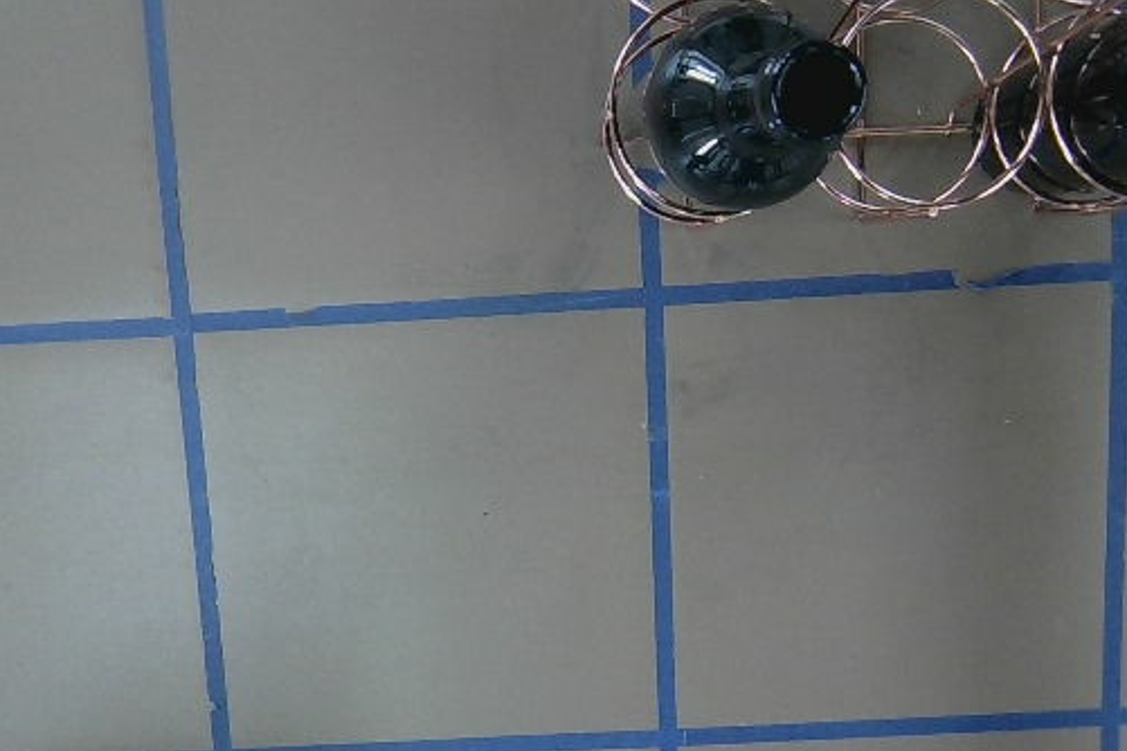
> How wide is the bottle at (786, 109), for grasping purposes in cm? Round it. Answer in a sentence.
The breadth of the bottle at (786, 109) is about 7 cm.
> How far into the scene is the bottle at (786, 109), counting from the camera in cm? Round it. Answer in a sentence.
From the viewpoint of this photo, the bottle at (786, 109) is 28 cm away.
